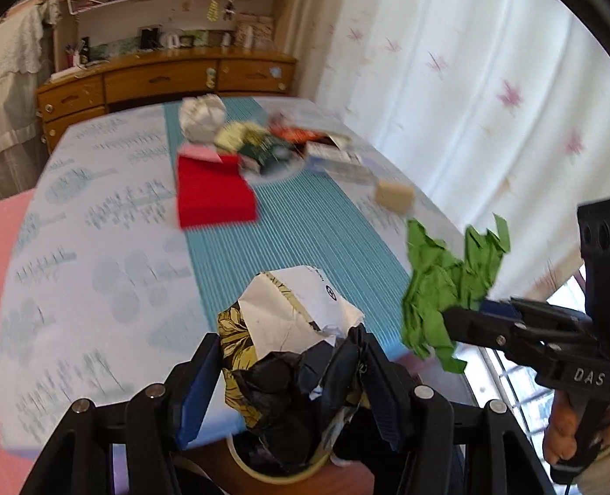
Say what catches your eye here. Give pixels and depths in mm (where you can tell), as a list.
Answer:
- tan block (394, 195): 370 mm
- round bin (278, 469)
- crumpled wrapper (287, 338): 90 mm

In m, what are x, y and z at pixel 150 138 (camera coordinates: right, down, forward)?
(-0.270, -0.203, 0.398)

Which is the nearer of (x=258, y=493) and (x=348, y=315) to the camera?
(x=348, y=315)

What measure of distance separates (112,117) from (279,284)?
0.642 m

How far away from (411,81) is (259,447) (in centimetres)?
102.2

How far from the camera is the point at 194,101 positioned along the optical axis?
13.73 inches

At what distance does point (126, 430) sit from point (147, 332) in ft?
0.547

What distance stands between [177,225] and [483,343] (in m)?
0.293

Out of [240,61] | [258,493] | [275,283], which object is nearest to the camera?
[275,283]

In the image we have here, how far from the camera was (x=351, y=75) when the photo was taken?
73.0cm

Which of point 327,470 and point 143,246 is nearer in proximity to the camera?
point 143,246

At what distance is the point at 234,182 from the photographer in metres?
0.328

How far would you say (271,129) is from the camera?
457 millimetres

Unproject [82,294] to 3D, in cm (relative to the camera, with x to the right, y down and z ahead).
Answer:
(-21.0, 3.9, 18.7)

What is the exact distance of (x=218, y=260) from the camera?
0.255 meters

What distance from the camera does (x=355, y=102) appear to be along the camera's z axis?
0.752 meters

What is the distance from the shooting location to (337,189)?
1.283 feet

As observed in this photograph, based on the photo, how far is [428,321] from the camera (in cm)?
13.2
